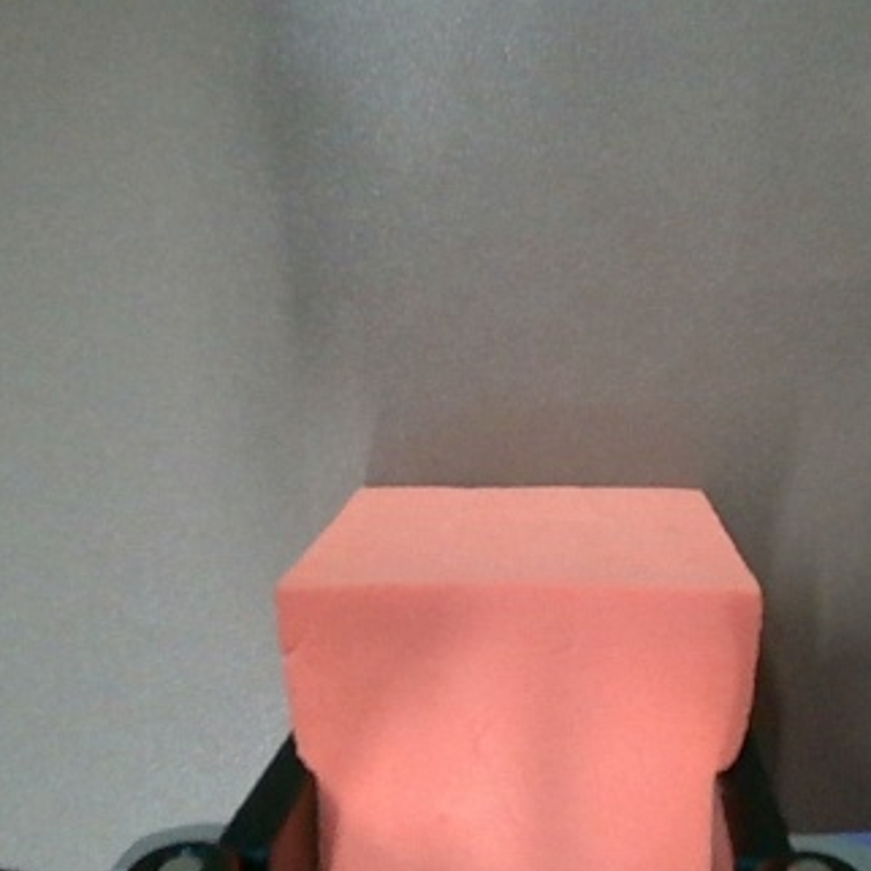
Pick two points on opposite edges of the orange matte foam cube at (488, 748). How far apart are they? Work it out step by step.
Real span ≈ 5.6 cm
Edge pixels: (302, 748), (739, 748)
Span in pixels = 739 − 302 = 437 px
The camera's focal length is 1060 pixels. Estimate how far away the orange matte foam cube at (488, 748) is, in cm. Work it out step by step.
Depth = focal length × real span ÷ span in pixels = 1060 × 5.6 ÷ 437 = 13.6 cm
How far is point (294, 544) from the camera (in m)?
0.193
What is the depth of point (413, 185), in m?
0.184
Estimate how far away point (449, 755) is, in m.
0.134
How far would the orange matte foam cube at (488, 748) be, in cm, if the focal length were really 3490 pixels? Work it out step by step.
Depth = focal length × real span ÷ span in pixels = 3490 × 5.6 ÷ 437 = 44.7 cm
